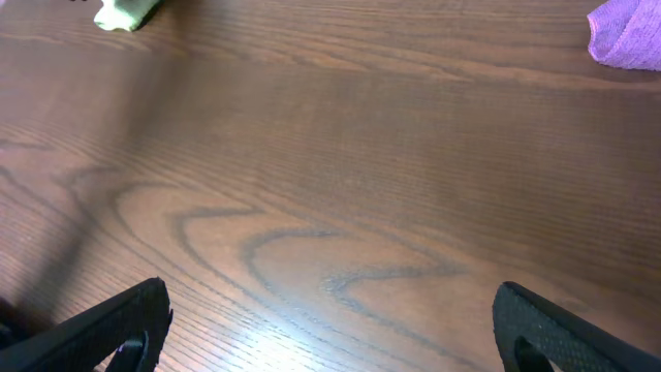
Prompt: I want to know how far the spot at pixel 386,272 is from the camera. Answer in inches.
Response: about 11.1 in

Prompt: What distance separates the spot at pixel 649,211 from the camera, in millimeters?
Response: about 243 mm

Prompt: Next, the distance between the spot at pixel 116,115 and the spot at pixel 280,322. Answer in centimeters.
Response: about 37.3 cm

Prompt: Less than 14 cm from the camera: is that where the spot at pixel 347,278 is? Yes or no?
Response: no

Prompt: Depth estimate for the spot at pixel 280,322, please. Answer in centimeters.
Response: about 29.3 cm

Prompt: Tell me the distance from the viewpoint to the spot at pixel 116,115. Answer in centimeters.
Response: about 46.1 cm

